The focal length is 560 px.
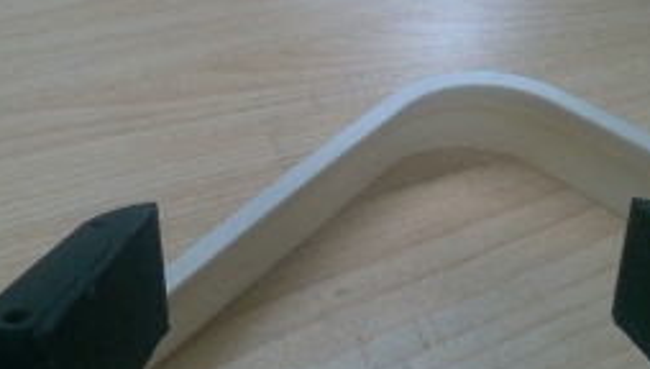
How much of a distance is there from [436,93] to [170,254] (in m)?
0.093

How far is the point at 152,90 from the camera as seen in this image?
214 millimetres

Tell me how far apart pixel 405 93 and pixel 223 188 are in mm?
67

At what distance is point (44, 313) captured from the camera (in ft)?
0.211

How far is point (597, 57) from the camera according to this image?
0.750 ft

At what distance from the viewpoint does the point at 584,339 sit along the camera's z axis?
0.150 m

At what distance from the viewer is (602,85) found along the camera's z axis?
218 millimetres

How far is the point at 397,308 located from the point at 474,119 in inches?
2.68

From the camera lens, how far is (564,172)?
182 millimetres

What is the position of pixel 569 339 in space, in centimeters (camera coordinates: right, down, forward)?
(6.7, 4.2, 15.0)

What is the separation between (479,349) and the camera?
148 mm

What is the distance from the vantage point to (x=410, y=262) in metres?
0.166

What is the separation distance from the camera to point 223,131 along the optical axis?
20.0 centimetres

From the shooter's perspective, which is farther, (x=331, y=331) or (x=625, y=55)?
(x=625, y=55)

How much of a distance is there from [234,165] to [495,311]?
9.6cm

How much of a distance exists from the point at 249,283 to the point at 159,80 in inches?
3.92

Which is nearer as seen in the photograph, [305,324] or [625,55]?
[305,324]

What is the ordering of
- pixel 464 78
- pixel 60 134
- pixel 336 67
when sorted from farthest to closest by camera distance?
pixel 336 67 → pixel 60 134 → pixel 464 78

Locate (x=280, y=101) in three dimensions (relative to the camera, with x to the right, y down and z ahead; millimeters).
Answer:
(-17, -31, 210)

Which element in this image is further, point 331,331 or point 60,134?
point 60,134

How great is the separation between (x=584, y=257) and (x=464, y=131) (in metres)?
0.055

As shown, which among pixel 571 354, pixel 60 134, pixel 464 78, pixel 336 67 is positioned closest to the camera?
pixel 571 354

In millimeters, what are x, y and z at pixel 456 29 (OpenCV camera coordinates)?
(57, -66, 240)
